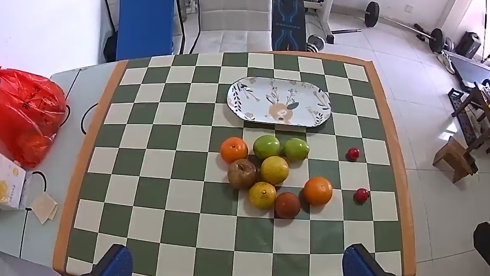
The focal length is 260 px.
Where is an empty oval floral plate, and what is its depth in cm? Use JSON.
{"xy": [279, 103], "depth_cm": 66.2}
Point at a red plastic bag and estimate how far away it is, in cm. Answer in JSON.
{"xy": [23, 113], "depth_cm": 50.9}
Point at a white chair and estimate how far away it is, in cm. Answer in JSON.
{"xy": [233, 9], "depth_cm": 117.0}
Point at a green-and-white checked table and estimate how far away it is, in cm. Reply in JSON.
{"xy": [169, 221], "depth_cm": 53.7}
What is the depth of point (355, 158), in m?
0.592
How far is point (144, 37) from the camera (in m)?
1.083
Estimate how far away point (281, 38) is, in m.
1.657
